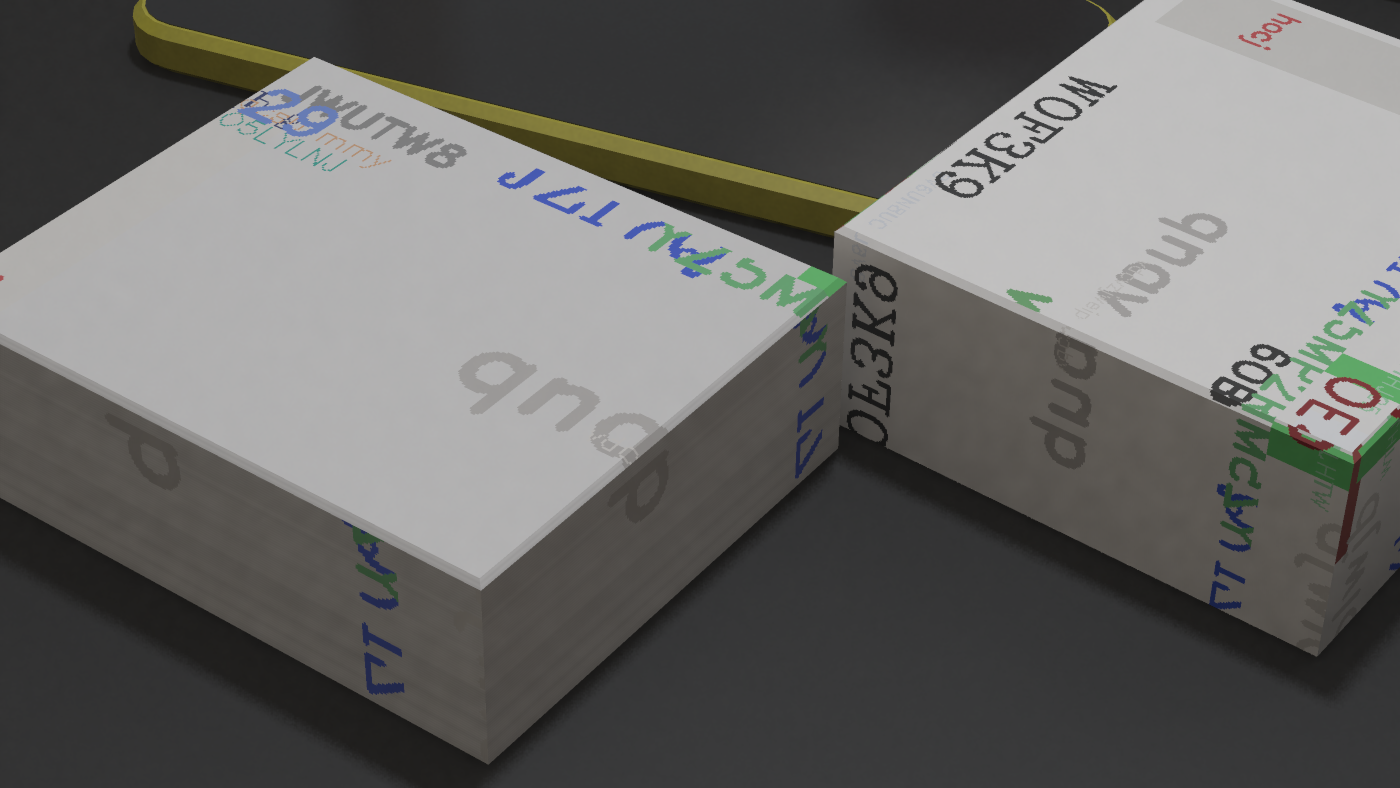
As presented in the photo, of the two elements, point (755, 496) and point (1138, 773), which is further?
point (755, 496)

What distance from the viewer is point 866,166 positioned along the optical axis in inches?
16.48

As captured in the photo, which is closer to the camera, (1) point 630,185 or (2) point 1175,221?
(2) point 1175,221

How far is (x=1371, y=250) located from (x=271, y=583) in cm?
14.0

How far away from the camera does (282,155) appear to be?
383 millimetres

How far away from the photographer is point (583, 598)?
1.110ft

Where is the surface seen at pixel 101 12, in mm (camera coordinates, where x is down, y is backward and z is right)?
(-60, -465, -94)

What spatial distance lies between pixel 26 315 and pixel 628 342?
72 millimetres

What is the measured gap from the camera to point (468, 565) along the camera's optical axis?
0.320 meters

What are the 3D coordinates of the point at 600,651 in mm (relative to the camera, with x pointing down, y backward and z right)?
(30, -347, -12)

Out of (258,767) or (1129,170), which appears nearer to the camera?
(258,767)

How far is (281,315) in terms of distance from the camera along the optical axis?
356 mm

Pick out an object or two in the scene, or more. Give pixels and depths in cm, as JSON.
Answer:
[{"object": "box", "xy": [408, 395], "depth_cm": 34.4}]

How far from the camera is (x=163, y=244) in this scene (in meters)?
0.367

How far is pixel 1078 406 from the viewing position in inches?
13.98

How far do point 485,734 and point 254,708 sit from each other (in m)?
0.029

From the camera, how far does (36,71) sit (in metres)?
0.451

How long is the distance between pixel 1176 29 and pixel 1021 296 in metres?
0.068
